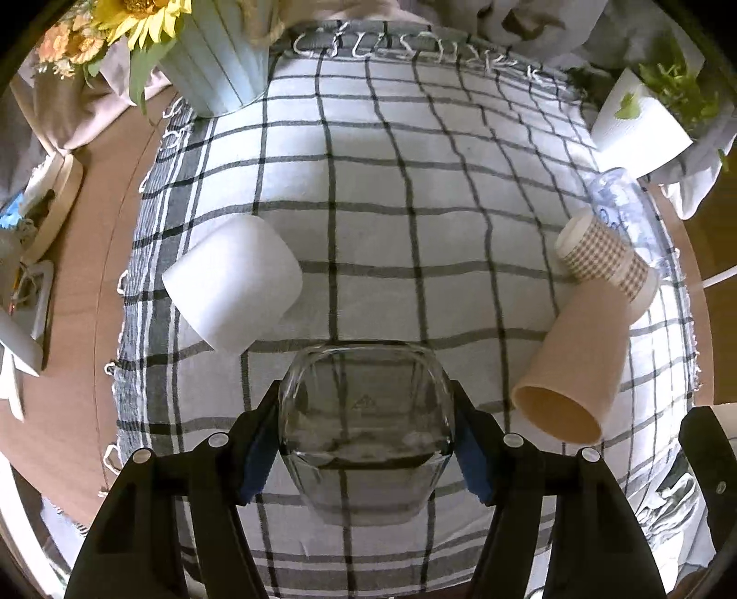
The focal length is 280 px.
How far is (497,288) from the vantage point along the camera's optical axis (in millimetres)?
200

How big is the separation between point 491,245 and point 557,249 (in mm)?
66

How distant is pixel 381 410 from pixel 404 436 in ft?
0.040

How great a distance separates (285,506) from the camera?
15.6cm

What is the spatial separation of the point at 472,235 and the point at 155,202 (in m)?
0.291

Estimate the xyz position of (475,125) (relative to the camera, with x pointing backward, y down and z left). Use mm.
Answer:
(-242, -204, -120)

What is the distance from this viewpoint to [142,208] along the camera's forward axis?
199mm

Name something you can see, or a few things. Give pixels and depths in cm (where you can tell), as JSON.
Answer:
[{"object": "checked tablecloth", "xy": [369, 194], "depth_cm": 21.1}, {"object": "tan paper cup", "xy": [576, 364], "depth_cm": 12.8}, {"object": "clear glass cup", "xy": [366, 429]}, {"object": "white cup", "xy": [233, 284], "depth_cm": 13.3}, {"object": "pale blue sunflower pot", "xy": [217, 69]}, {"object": "gingham paper cup", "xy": [604, 258], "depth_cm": 16.0}]

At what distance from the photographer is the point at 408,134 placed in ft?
0.756

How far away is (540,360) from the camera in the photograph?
0.153 metres

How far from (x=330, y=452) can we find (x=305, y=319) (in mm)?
113

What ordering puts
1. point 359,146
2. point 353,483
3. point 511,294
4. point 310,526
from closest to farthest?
point 353,483, point 310,526, point 511,294, point 359,146

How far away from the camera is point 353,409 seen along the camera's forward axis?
3.83 inches

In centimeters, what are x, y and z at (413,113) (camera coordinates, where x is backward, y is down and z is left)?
(-23.9, -20.9, -5.0)

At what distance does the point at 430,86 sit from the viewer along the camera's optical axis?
25.6 centimetres

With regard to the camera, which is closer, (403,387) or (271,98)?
(403,387)

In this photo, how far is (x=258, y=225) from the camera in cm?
14.0

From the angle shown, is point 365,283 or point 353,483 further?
point 365,283
